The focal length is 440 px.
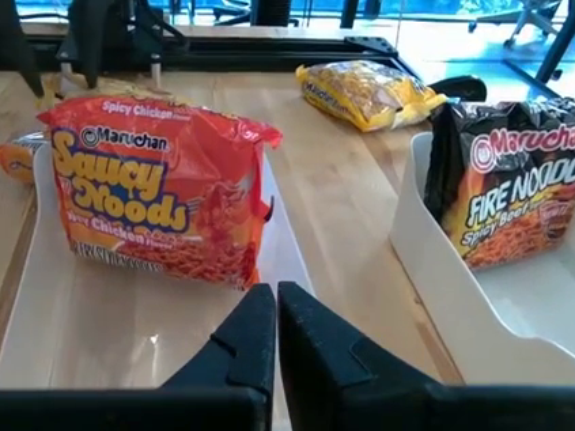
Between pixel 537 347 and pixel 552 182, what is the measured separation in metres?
0.149

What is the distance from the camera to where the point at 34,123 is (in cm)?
42.1

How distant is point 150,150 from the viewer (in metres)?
0.229

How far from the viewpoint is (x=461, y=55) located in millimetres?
3439

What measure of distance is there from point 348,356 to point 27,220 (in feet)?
1.053

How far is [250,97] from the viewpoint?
523 mm

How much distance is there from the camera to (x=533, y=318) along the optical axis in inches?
12.14

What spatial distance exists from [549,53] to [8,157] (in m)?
3.522

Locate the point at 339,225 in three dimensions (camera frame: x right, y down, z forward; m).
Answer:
(0.040, 0.008, 0.362)

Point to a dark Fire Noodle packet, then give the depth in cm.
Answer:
(522,182), 30.4 cm

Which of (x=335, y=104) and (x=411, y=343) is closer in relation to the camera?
(x=411, y=343)

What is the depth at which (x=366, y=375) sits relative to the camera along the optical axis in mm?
63

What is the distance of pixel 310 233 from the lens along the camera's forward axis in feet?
1.148

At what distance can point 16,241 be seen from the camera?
29.6cm

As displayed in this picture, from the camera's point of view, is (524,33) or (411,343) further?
(524,33)

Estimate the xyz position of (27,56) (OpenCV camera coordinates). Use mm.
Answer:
(-193, -119, 309)

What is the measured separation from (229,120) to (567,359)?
0.607 feet

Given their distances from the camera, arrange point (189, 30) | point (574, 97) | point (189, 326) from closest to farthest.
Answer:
point (189, 326) < point (574, 97) < point (189, 30)
